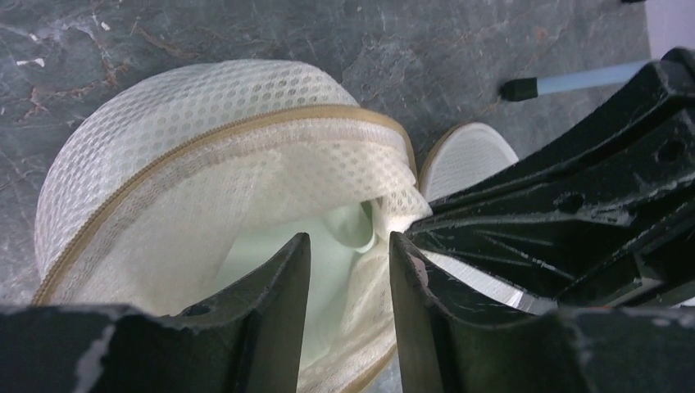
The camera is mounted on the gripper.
**Question:** Compare the depth of pixel (579, 335) and pixel (492, 212); which is closer to the camera?
**Answer:** pixel (579, 335)

**Question:** Compare the depth of pixel (506, 139) and pixel (113, 20); which is closer to the camera?
**Answer:** pixel (113, 20)

**Question:** Compare the depth of pixel (675, 176) and pixel (626, 271); which is closer to the camera?
**Answer:** pixel (675, 176)

**Question:** depth of pixel (417, 79)
In m, please.
**Answer:** 0.262

**Question:** What is the Euclidean distance between pixel (626, 271) and pixel (675, 176)? In m, please.
**Answer:** 0.046

**Question:** Between pixel (579, 335) and pixel (417, 79), what's the distance? In m, please.
**Answer:** 0.252

